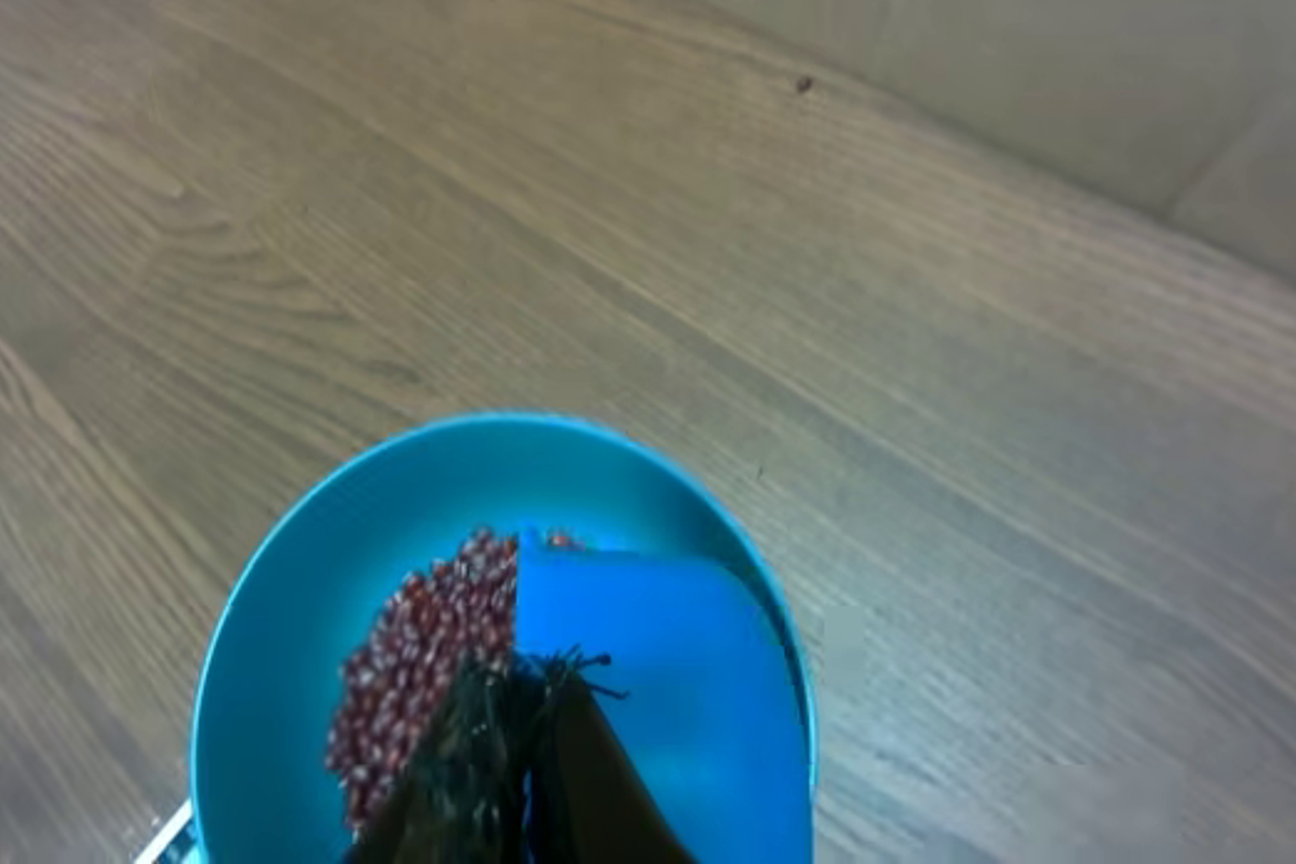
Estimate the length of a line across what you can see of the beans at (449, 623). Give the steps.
Real span ≈ 9.4 cm
Opposite edges: (330, 769), (516, 542)
Span in the image = √((516 - 330)² + (769 - 542)²) = 293 px
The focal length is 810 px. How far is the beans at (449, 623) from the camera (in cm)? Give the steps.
Distance from the camera = focal length · real span / span in the image = 810 · 9.4 / 293 = 26.0 cm
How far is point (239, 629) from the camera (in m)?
0.235
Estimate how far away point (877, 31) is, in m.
0.371
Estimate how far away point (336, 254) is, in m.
0.403
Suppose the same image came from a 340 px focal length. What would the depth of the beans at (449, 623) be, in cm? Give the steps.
Distance from the camera = focal length · real span / span in the image = 340 · 9.4 / 293 = 10.9 cm
